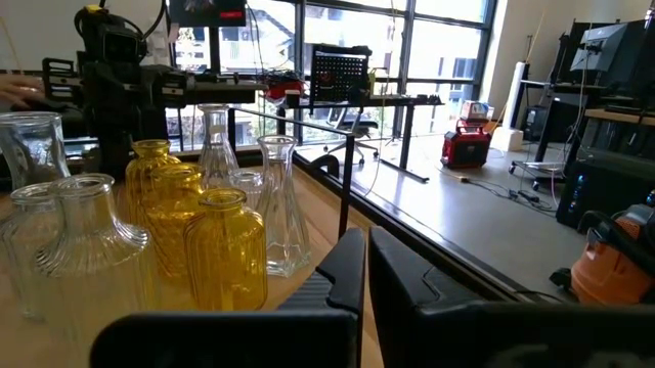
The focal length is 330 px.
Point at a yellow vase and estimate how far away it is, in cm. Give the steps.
Position in the image: (223, 233)
Edge pixels: (187, 250), (265, 248)
Size in the image = √((265 - 187)² + (250 - 248)²) = 78 px
True size ≈ 5.9 cm
Depth = focal length × true size / size in the image = 330 × 5.9 / 78 = 25.0 cm
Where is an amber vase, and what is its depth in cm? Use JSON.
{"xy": [169, 203], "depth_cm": 27.2}
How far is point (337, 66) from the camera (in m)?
2.44
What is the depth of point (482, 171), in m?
3.75
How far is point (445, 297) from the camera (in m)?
0.06
